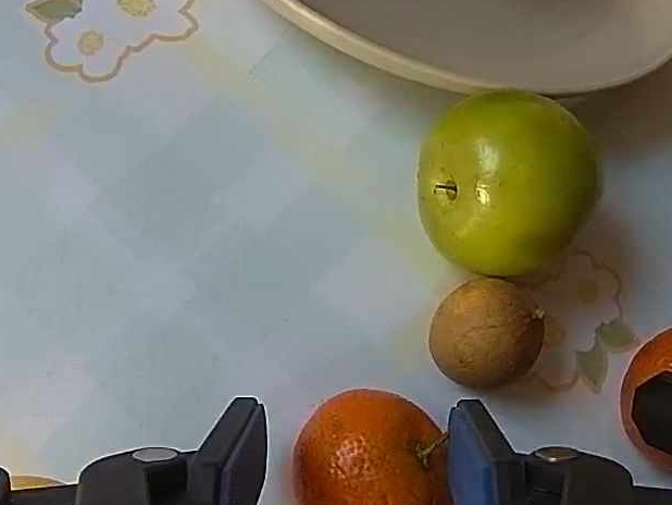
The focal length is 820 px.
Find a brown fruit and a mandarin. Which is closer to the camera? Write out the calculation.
Brown fruit: at (487, 331), depth ≈ 18.2 cm
Mandarin: at (370, 470), depth ≈ 15.4 cm
Comparison: 15.4 < 18.2
Closer to the camera: mandarin
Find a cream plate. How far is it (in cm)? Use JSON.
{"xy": [587, 13], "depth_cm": 25.8}
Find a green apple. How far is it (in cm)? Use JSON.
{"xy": [506, 184], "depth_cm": 18.2}
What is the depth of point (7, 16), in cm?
20.1
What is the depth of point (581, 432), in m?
0.207
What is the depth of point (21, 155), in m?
0.190
